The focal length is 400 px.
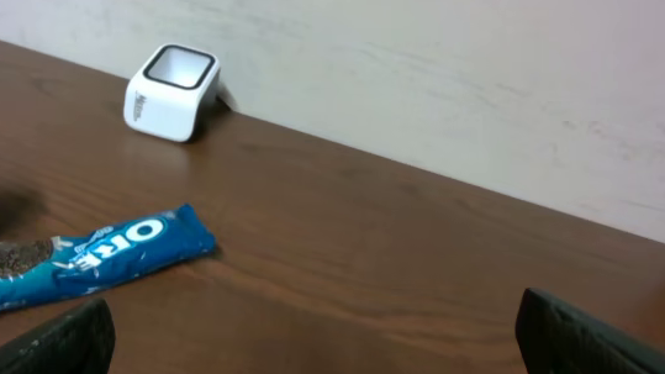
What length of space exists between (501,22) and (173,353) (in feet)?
1.719

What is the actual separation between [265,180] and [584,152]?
45.5 cm

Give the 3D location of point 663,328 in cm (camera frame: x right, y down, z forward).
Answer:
(34.9, 15.0, 44.4)

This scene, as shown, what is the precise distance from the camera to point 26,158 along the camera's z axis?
1.244 feet

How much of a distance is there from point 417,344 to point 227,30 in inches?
18.70

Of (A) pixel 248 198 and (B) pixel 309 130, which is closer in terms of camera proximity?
(A) pixel 248 198

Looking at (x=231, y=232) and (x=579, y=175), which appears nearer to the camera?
(x=231, y=232)

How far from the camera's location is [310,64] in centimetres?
57.1

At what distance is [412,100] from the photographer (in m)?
0.580

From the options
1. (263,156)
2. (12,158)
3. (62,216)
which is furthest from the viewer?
(263,156)

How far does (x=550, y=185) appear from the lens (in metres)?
0.618

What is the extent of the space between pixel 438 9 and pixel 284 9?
0.667 ft

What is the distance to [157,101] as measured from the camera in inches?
18.13

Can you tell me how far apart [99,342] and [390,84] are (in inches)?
21.09

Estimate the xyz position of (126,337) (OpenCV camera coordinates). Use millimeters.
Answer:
(-136, 99, 256)

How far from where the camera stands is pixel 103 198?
0.363m

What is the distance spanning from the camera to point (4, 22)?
0.592m

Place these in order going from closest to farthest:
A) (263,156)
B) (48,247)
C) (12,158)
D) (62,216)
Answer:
1. (48,247)
2. (62,216)
3. (12,158)
4. (263,156)

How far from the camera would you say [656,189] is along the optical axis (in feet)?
1.980

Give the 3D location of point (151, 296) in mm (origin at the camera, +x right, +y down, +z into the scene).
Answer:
(-134, 81, 288)

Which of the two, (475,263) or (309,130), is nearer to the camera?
(475,263)

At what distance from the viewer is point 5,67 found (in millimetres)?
532

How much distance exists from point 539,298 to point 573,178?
605 millimetres
